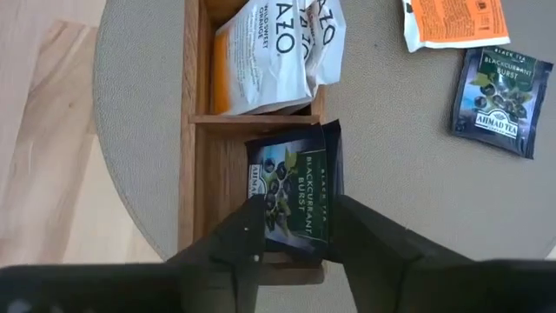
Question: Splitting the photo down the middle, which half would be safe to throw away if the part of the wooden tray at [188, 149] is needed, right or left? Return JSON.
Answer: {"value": "right"}

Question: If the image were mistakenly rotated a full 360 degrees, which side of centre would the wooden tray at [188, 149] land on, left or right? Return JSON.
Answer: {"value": "left"}

